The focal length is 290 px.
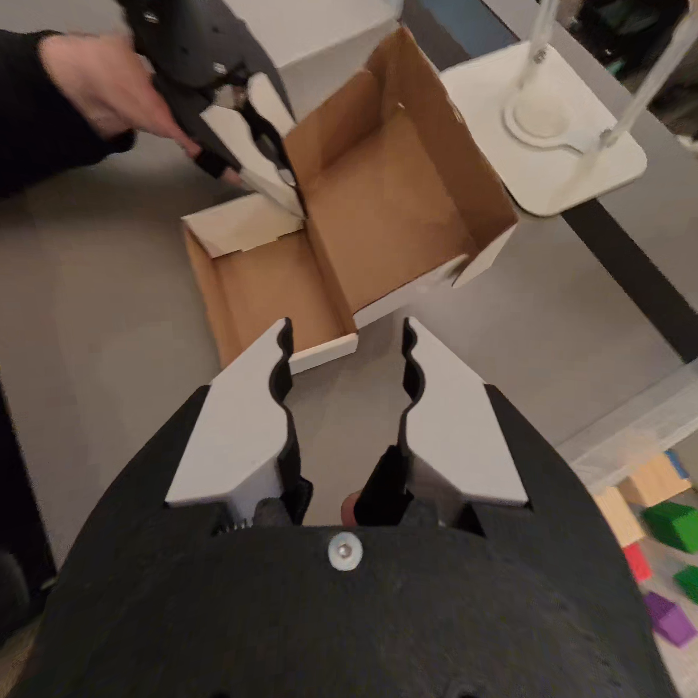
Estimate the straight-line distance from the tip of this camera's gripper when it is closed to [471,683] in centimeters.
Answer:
13.0

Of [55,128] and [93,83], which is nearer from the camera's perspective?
[93,83]

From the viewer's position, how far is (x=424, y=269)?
225 mm

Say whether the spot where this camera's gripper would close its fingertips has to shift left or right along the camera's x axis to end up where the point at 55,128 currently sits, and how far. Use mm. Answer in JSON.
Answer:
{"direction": "left", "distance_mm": 259}

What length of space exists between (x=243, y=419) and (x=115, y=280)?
1.039ft

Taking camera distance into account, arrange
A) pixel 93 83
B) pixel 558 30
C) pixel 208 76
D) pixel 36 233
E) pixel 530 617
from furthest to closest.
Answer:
pixel 558 30 → pixel 36 233 → pixel 93 83 → pixel 208 76 → pixel 530 617

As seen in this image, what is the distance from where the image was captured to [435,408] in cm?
8.3

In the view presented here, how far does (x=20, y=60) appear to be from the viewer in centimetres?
22.6

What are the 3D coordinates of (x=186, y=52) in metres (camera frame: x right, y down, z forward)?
(-0.112, -0.204, 0.201)

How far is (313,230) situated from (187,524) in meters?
0.254

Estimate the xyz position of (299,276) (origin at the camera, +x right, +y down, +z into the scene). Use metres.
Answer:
(-0.051, -0.074, 0.298)

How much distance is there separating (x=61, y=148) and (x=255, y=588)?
40.9 centimetres

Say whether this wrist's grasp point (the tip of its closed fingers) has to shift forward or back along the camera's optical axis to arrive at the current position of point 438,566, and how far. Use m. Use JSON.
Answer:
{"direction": "back", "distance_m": 0.105}

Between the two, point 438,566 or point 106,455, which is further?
point 106,455

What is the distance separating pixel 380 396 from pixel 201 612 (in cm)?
23.5

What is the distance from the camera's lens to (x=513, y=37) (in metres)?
0.380

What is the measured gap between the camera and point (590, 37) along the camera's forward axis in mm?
1371

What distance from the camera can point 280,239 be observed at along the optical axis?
1.015 feet

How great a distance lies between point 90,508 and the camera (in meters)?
0.249

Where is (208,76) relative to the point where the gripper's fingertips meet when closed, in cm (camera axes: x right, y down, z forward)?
(-10.1, -17.9, 5.6)

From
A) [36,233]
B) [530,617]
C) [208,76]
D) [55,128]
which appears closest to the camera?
[530,617]

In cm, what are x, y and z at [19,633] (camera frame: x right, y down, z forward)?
(-27.9, 24.1, 24.8)

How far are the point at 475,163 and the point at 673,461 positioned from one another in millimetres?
301

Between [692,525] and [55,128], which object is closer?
[692,525]

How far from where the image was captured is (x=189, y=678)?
3.7 cm

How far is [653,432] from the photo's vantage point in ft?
0.615

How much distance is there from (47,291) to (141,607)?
0.385m
